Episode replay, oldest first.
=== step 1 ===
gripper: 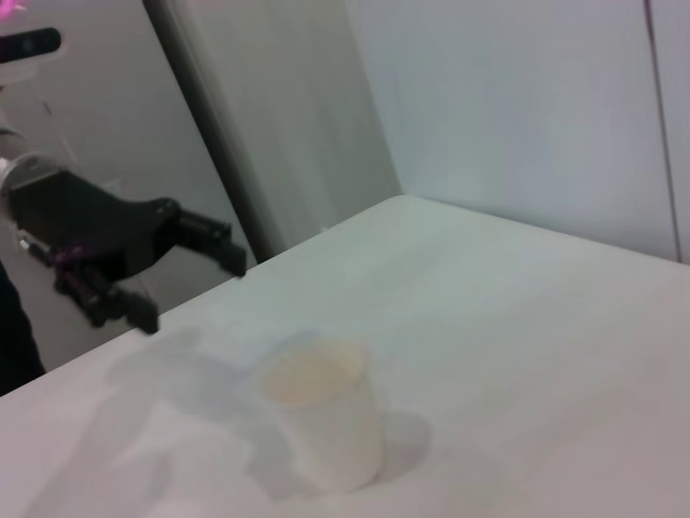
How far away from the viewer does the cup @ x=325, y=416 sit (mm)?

398 mm.

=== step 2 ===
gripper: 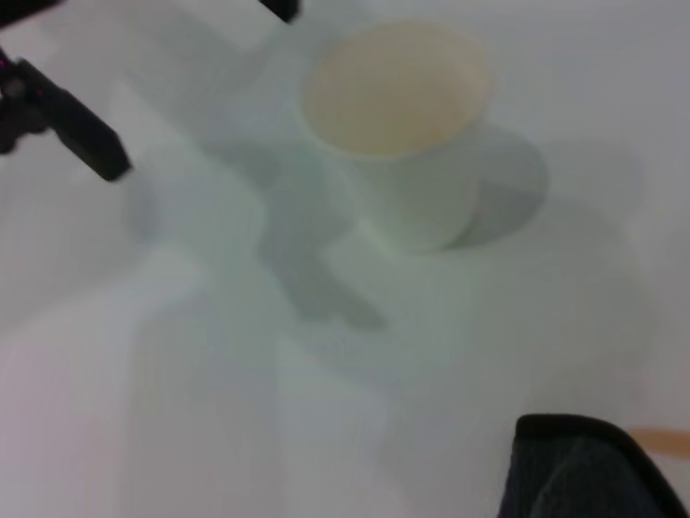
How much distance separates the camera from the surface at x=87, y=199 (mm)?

383 mm.

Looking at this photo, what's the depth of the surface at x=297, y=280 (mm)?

324 mm.

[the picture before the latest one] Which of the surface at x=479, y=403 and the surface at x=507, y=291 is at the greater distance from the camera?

The surface at x=507, y=291.

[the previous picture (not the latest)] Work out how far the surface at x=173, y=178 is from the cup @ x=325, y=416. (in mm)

1562 mm.

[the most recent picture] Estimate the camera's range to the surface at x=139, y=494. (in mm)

286 mm.

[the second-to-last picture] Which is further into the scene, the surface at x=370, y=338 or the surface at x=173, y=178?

The surface at x=173, y=178.

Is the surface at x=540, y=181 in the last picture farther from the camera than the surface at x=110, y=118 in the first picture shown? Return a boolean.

False

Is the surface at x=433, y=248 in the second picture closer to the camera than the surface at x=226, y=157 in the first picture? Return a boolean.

True

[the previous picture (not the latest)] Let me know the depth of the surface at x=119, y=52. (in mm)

1700 mm.

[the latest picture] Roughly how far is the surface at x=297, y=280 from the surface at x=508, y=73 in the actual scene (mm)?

162 mm.

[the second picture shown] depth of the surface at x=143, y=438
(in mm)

300 mm.

